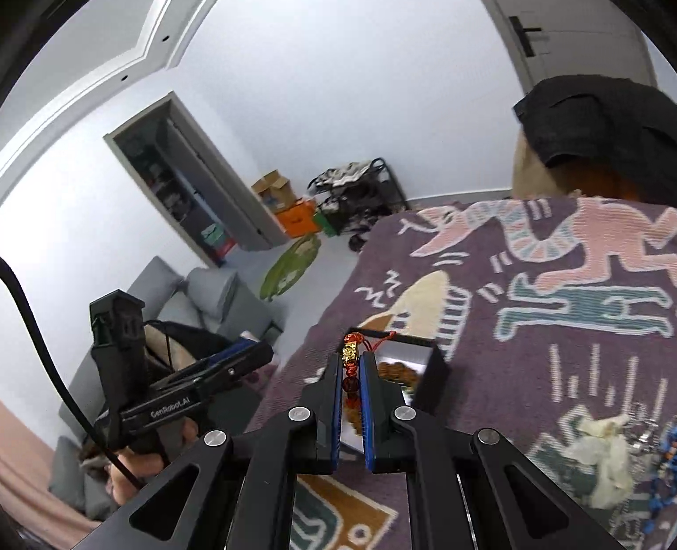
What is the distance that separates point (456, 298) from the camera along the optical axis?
12.22 inches

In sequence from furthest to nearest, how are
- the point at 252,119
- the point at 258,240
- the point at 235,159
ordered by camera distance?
1. the point at 258,240
2. the point at 235,159
3. the point at 252,119

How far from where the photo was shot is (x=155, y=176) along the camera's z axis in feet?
9.486

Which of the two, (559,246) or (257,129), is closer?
(559,246)

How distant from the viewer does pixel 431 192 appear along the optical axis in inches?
69.51

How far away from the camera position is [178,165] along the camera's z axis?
2501mm

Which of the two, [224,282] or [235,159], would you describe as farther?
[235,159]

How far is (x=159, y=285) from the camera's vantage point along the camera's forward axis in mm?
1704

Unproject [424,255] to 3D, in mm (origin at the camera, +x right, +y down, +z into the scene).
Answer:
(130, -30, 397)

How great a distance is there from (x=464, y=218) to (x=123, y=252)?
2276 mm

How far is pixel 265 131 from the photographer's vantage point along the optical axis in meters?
2.008

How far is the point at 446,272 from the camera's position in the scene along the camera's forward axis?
349mm

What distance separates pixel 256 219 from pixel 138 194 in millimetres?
1287

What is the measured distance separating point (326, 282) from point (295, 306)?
0.895ft

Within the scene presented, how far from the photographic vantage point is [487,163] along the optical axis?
4.502ft

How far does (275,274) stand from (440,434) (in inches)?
95.74

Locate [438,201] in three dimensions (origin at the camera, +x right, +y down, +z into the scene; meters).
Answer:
(0.698, -0.524, 1.780)
